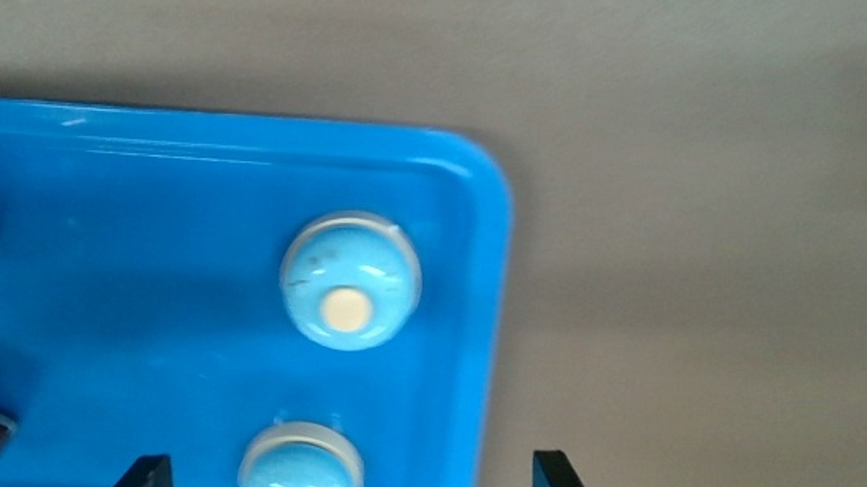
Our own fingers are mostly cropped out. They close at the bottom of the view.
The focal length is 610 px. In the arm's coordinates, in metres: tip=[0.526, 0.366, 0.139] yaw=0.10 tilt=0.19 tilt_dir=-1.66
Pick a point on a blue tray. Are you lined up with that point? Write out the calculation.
Blue tray: at (121, 321)
Where the gripper would land: (372, 314)
Gap right in the image ≈ -0.130 m
Gap up in the image ≈ -0.023 m
Image right, in the arm's axes = (cos(yaw), sin(yaw)) = (cos(0.10), sin(0.10)) = (0.995, 0.100)
Image up, in the arm's axes = (-sin(yaw), cos(yaw)) = (-0.100, 0.995)
Move = gap right * image right + gap up * image up = -0.130 * (0.995, 0.100) + (-0.023) * (-0.100, 0.995) = (-0.127, -0.036) m
Goal = tip + move = (0.526, 0.366) + (-0.127, -0.036) = (0.399, 0.330) m
Distance to move = sqrt((-0.127)^2 + (-0.036)^2) = 0.132 m
Lined up (within 0.02 m)? 0.132 >= 0.02, so no
